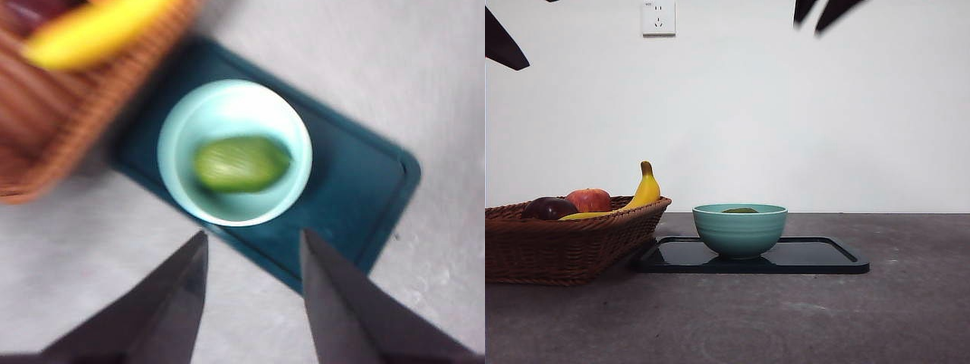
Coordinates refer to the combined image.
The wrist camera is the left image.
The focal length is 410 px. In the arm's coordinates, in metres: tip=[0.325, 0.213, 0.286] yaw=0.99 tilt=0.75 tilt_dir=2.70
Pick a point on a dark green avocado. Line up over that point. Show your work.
Dark green avocado: pixel (243, 163)
Spot straight below the gripper: (286, 282)
Offset right in the picture ≈ -0.032 m
Offset up in the picture ≈ 0.090 m
Picture right, in the arm's axes = (cos(yaw), sin(yaw)) = (cos(0.99), sin(0.99)) = (0.549, 0.836)
Picture up, in the arm's axes = (-sin(yaw), cos(yaw)) = (-0.836, 0.549)
Move = offset right × picture right + offset up × picture up = -0.032 × (0.549, 0.836) + 0.090 × (-0.836, 0.549) = (-0.093, 0.023) m
Target = tip + move = (0.325, 0.213) + (-0.093, 0.023) = (0.232, 0.236) m
Length of the move = √((-0.093)² + 0.023²) = 0.096 m
Already lined up (within 0.02 m)? 0.096 ≥ 0.02, so no
